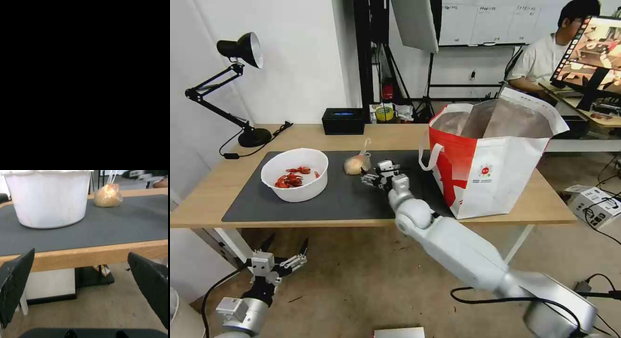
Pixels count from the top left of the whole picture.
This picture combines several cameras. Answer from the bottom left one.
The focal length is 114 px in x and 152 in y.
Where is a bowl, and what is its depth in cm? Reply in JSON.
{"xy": [48, 198], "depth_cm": 24.6}
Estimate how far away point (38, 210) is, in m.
0.257
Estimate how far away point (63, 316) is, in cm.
102.9
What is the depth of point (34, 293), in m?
1.113
